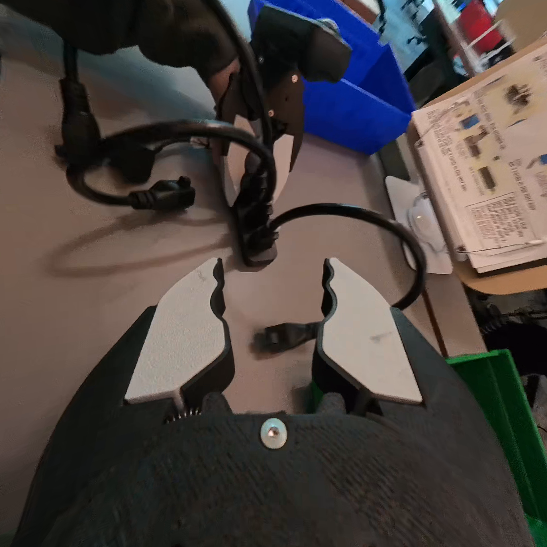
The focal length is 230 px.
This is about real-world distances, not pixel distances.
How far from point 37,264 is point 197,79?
1.060ft

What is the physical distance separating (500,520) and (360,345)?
4.2cm

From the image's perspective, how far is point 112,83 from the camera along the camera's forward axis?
27.1cm

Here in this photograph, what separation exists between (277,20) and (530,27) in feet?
6.626

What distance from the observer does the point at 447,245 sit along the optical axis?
0.375m

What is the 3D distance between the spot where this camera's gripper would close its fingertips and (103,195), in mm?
199

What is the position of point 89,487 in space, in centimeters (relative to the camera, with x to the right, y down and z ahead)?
(-3.4, 4.0, 4.3)

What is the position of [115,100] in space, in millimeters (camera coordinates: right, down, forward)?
(-183, -200, 266)

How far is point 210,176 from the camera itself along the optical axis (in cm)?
29.9

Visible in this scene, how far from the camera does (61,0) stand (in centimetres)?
19.6

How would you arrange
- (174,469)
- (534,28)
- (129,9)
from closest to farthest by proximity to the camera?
(174,469)
(129,9)
(534,28)

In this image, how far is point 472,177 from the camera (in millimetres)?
356

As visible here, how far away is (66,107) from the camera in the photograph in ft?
0.676

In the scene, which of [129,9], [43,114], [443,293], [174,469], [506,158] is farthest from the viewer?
[443,293]

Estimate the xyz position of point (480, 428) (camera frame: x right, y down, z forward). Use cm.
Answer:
(4.9, 3.7, 5.5)

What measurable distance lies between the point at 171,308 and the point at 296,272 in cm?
24.2

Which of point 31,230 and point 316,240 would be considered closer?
point 31,230

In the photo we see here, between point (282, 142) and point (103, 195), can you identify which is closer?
point (103, 195)

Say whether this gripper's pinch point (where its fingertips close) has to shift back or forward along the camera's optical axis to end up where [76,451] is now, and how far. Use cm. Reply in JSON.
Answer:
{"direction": "back", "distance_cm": 9.4}

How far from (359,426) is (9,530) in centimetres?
25.0

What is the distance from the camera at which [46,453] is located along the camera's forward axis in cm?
5.0

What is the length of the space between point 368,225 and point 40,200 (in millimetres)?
450

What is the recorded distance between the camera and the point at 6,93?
0.712ft

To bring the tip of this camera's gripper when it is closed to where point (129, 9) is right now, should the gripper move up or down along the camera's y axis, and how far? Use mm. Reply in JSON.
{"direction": "up", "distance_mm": 229}

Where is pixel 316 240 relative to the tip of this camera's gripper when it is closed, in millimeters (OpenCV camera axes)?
(66, -44, 212)

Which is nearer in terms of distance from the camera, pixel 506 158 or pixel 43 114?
pixel 43 114

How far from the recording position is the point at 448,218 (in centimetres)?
35.7
